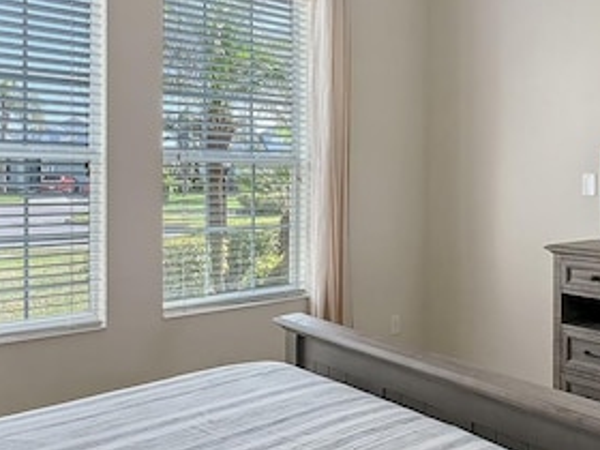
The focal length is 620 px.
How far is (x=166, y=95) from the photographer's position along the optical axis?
9.58 ft

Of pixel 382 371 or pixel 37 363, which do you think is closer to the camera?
pixel 382 371

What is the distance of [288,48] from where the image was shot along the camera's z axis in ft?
10.9

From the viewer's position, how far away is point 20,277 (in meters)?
2.63

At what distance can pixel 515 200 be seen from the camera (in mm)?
3518

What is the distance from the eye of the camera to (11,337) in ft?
8.52

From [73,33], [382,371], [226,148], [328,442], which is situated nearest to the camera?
[328,442]

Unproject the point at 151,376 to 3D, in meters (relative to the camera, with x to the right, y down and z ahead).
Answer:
(-0.67, 0.68, 2.97)

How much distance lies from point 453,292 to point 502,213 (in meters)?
0.63

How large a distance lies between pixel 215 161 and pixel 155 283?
65cm

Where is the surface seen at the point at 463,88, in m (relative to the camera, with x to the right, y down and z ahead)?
(1.02, -0.85, 3.76)

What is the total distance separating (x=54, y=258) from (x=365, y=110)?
192 cm

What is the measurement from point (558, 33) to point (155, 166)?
7.33ft

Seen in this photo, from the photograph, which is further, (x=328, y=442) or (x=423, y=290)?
(x=423, y=290)

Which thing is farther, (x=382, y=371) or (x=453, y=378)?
(x=382, y=371)

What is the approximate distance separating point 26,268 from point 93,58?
926mm

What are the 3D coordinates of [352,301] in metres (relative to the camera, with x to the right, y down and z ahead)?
(0.32, 0.44, 3.72)

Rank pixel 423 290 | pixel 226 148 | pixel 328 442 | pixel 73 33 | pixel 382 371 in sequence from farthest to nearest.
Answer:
pixel 423 290
pixel 226 148
pixel 73 33
pixel 382 371
pixel 328 442

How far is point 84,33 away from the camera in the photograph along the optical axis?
106 inches

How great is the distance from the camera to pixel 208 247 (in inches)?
124

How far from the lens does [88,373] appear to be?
280 cm

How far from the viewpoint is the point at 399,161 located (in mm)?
3893

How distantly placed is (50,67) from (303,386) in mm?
1719
